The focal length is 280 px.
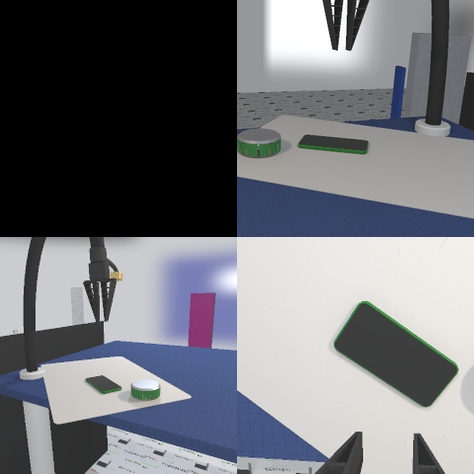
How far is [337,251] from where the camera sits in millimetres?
322

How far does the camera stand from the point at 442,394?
34.7cm

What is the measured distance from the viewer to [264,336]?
0.365 metres

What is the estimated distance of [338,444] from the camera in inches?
15.44

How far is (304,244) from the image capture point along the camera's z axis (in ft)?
1.070

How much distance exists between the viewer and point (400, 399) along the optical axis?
358 millimetres

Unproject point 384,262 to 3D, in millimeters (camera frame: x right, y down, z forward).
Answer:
(34, -105, 316)

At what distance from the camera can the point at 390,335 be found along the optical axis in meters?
0.329

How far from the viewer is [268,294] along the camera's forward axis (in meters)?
0.350

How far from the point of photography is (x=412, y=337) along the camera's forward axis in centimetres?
32.5
